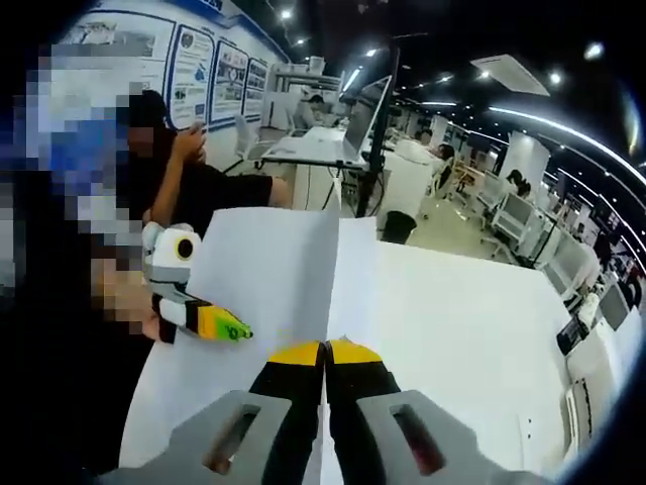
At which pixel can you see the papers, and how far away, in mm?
(273, 293), 174 mm

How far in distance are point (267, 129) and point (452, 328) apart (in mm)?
4197

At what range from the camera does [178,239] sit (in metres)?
0.203

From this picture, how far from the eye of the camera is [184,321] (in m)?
0.151

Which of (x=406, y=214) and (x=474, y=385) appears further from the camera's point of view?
(x=406, y=214)

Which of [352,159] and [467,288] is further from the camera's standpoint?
[352,159]

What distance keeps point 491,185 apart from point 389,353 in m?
3.432

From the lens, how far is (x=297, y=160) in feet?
1.616

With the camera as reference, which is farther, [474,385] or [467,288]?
[467,288]

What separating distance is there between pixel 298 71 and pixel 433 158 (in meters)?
3.436

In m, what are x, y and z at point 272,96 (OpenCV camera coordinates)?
(-0.986, -2.822, 3.232)

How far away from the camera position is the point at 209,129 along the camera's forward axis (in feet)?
6.407

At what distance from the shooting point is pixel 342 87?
11.153 ft

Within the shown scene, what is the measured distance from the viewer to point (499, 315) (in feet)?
1.093

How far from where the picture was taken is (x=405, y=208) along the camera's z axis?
71.51 inches

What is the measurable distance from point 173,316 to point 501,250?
3248 mm

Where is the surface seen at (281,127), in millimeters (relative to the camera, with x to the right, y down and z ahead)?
(-810, -2219, 3531)

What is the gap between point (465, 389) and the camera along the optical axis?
208 mm
